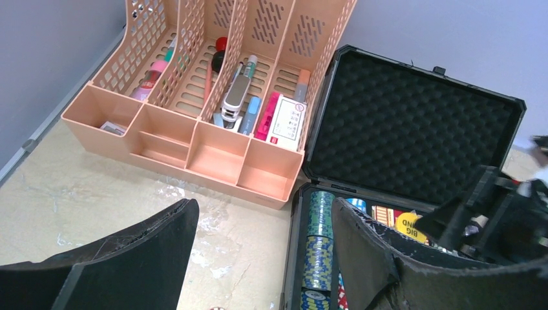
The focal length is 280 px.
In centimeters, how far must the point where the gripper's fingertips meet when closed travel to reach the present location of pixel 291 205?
32.5

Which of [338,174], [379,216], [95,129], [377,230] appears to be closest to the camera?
[377,230]

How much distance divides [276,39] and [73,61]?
374 mm

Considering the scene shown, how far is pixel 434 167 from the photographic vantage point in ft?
1.561

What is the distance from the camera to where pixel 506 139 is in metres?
0.463

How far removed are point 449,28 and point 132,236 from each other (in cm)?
60.8

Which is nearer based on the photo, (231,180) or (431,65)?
(231,180)

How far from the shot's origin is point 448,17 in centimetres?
48.8

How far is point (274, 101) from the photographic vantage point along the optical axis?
51.9 centimetres

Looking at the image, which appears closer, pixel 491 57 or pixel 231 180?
pixel 231 180

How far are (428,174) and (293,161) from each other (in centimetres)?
24.0

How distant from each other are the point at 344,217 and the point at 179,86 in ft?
1.579

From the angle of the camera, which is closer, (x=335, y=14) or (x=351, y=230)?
(x=351, y=230)

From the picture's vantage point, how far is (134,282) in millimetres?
82

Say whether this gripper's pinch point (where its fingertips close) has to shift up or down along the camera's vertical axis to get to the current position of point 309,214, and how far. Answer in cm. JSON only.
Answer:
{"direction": "down", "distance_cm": 6.0}

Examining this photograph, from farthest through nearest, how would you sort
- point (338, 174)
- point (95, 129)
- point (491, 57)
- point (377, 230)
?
point (491, 57) > point (338, 174) > point (95, 129) > point (377, 230)

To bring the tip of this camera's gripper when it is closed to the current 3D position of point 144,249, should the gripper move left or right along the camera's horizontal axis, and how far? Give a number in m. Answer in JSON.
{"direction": "left", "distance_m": 0.035}

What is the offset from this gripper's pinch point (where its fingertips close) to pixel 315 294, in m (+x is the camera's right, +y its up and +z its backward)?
(0.055, -0.152, -0.208)

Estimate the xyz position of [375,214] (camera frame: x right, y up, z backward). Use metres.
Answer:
(0.152, -0.088, -0.431)

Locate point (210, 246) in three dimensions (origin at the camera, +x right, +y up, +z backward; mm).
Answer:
(-99, -131, -408)

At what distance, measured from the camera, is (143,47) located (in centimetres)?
50.4

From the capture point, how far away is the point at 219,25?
21.98 inches

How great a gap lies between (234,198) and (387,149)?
26.5 cm

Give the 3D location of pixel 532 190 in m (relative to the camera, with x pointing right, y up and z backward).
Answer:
(0.254, -0.033, -0.274)

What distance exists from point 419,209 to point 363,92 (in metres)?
0.215

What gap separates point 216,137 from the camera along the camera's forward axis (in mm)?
424

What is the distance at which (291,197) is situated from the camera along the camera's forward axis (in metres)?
0.470
